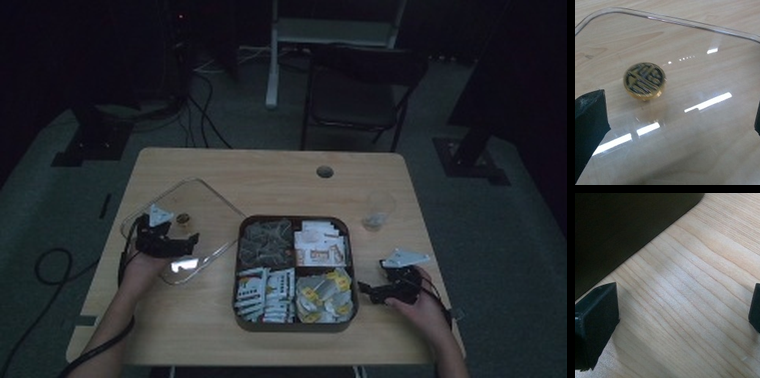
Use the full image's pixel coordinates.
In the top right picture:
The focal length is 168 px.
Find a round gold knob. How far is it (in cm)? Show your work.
Pixel: (644, 79)
Edge pixels: (624, 81), (664, 81)
Span in pixels = 664 - 624 = 40 px
Physical span ~ 3.1 cm
Depth = focal length * physical span / span in pixels = 168 * 3.1 / 40 = 13.0 cm
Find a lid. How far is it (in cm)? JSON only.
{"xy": [718, 127], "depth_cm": 14.3}
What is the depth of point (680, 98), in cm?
15.9
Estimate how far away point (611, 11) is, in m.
0.24
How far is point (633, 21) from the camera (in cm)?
22.5
